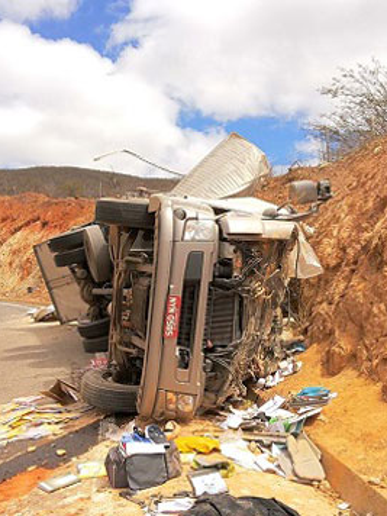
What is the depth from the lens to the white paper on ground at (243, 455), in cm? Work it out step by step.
Edges: (221, 442), (261, 471)
Actual size across the view ≈ 43.2 cm
Apparent size = √((261 − 221)² + (471 − 442)²) = 49 px
Focal length ≈ 590 px
Distance from the camera = focal length × actual size ÷ apparent size = 590 × 43.2 ÷ 49 = 520.2 cm
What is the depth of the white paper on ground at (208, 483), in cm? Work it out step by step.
Edges: (189, 483), (225, 483)
Actual size across the view ≈ 27.5 cm
Apparent size = 225 − 189 = 36 px
Distance from the camera = focal length × actual size ÷ apparent size = 590 × 27.5 ÷ 36 = 450.7 cm
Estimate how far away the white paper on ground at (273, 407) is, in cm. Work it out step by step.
Edges: (280, 395), (264, 414)
Actual size across the view ≈ 26.1 cm
Apparent size = √((280 − 264)² + (414 − 395)²) = 25 px
Distance from the camera = focal length × actual size ÷ apparent size = 590 × 26.1 ÷ 25 = 616.0 cm
